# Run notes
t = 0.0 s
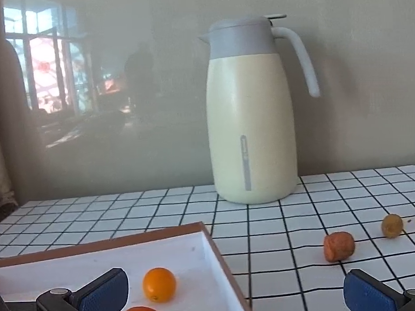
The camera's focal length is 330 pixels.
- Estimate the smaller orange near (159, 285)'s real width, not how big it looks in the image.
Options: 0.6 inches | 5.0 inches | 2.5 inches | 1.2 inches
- 1.2 inches
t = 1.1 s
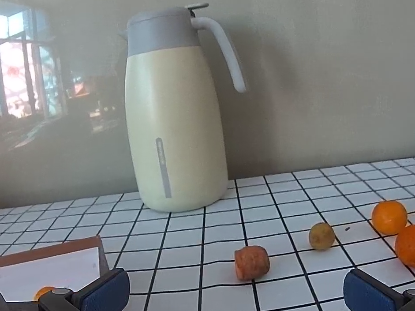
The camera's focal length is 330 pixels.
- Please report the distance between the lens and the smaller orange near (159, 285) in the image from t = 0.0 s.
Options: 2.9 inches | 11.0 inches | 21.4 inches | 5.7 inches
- 11.0 inches
